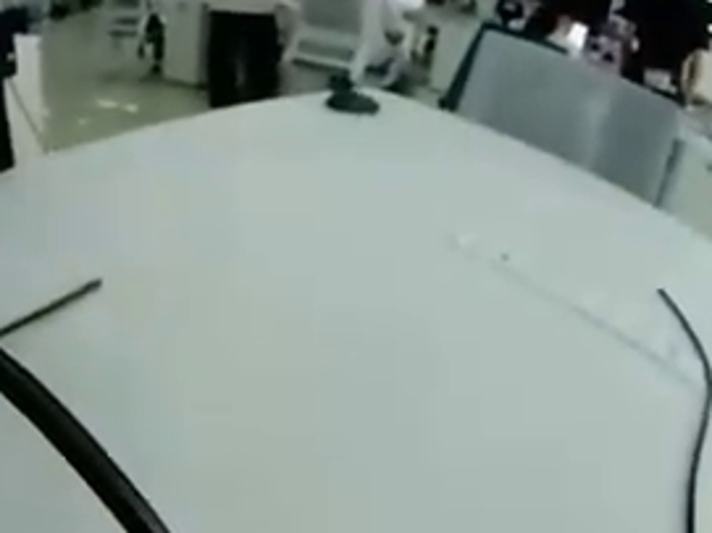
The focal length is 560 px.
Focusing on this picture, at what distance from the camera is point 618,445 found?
1.188ft

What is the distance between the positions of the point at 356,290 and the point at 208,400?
0.581 ft

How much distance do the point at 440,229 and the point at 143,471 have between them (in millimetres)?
427

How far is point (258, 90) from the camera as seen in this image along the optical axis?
11.810ft

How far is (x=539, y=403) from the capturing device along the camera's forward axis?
14.98 inches

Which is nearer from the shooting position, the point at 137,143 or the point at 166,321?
the point at 166,321

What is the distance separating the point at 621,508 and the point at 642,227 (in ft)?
2.177

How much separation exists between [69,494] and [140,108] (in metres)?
3.683

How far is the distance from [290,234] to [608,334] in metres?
0.316

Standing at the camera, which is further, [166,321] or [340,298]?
[340,298]

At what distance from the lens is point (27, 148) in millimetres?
1851

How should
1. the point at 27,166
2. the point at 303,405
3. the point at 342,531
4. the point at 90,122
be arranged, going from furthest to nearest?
the point at 90,122 > the point at 27,166 > the point at 303,405 > the point at 342,531

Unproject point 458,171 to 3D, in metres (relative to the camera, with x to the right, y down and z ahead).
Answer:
(0.154, -0.142, 0.811)

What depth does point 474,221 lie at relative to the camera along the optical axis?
0.646m

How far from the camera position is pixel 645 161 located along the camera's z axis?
1.022m

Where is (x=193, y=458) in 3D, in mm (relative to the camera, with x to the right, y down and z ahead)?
(-85, 101, 272)

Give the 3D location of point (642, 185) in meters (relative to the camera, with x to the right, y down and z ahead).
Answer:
(0.588, -0.193, 1.026)

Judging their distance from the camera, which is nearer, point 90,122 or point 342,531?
point 342,531

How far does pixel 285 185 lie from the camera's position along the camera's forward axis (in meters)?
0.627

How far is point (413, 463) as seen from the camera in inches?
12.01

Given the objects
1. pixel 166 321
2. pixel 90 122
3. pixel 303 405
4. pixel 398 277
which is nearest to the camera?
pixel 303 405

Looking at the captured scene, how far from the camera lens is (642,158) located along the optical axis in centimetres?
102.4

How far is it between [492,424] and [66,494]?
26.3 centimetres
